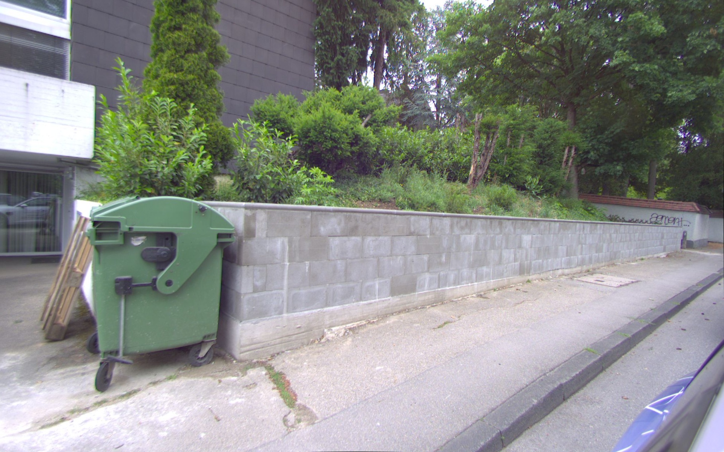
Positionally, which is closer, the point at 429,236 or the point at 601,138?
the point at 429,236

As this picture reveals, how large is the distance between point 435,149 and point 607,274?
5.31m

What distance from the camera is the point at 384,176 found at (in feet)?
25.6

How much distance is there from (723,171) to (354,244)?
929 inches

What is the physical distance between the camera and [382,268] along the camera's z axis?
15.0 feet

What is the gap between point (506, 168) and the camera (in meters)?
12.1

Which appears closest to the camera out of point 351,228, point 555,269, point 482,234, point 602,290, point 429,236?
point 351,228

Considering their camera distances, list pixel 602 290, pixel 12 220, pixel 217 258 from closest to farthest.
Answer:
pixel 217 258 → pixel 602 290 → pixel 12 220

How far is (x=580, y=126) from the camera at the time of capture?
57.5 ft

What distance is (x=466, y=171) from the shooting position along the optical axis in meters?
11.8

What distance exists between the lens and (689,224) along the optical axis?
1901 cm

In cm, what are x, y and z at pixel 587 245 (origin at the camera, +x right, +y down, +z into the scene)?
(569, 55, 923)

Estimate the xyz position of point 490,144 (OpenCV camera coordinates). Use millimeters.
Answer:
(3712, -2080, 10444)

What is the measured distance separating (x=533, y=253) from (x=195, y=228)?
21.0ft

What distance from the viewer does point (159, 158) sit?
13.7ft

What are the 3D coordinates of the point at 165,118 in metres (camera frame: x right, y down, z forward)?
(-2.42, -1.26, 4.73)

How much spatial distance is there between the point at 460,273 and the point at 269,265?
3.25m

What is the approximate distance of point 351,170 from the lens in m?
9.31

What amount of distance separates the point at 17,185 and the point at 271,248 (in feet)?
28.4

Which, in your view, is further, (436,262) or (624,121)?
(624,121)

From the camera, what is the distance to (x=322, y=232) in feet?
13.1

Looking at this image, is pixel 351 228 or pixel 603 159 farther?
pixel 603 159

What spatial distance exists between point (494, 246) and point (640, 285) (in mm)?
3596
